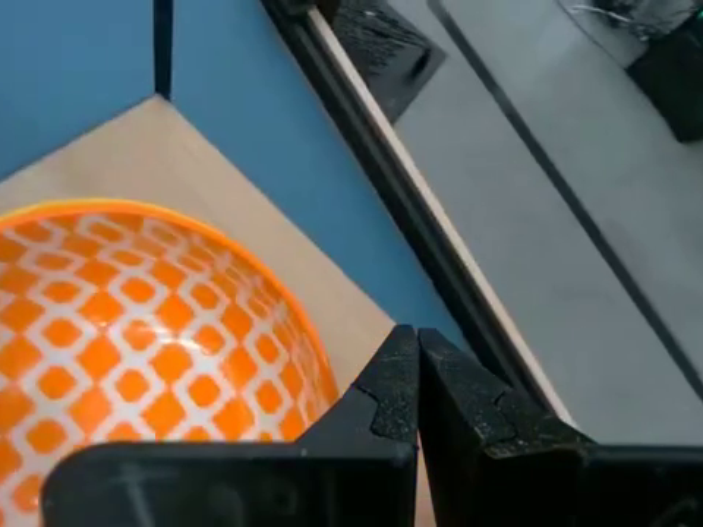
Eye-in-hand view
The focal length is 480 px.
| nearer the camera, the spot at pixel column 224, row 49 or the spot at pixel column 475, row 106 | the spot at pixel column 224, row 49 |
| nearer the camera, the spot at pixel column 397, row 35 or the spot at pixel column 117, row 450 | the spot at pixel column 117, row 450 |
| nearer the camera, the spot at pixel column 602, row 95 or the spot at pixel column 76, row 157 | the spot at pixel column 76, row 157 |
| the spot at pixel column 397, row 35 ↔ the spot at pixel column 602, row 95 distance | 1572 mm |
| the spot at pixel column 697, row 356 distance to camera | 1580 mm |
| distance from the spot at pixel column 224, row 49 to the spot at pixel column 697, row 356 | 1843 mm |
